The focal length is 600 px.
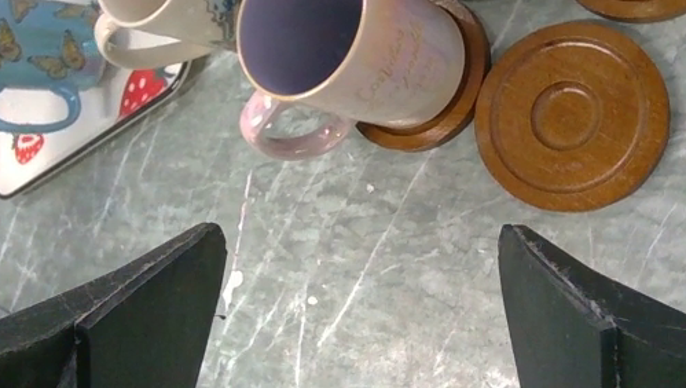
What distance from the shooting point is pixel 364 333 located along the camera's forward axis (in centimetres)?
41.7

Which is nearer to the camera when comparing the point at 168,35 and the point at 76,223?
the point at 168,35

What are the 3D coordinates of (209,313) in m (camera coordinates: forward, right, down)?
(0.144, -0.031, 0.028)

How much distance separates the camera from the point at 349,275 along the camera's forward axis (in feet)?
1.40

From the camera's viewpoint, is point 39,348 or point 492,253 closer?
point 39,348

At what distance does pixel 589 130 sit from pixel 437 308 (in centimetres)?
14.6

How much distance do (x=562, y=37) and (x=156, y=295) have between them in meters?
0.29

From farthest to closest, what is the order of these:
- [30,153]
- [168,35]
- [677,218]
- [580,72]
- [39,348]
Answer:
1. [30,153]
2. [168,35]
3. [580,72]
4. [677,218]
5. [39,348]

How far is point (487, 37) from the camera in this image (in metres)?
0.37

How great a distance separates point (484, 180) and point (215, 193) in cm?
24.2

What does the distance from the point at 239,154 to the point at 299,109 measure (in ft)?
0.23

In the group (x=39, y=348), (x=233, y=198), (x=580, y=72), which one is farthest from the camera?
(x=233, y=198)

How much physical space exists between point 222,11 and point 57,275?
420 mm

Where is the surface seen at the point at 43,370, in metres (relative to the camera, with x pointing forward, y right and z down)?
(0.076, -0.036, 0.021)

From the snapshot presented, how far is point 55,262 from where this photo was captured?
2.136ft

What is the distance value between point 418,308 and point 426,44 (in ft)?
0.56

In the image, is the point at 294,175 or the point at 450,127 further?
the point at 294,175

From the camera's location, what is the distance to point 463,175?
1.238 feet

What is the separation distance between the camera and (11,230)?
27.93 inches

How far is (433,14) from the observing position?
336 mm

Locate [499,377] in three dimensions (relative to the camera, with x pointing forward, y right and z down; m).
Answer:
(0.358, 0.095, 0.110)

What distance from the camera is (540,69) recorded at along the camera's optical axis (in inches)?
13.41

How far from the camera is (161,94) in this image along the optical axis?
1.769 feet
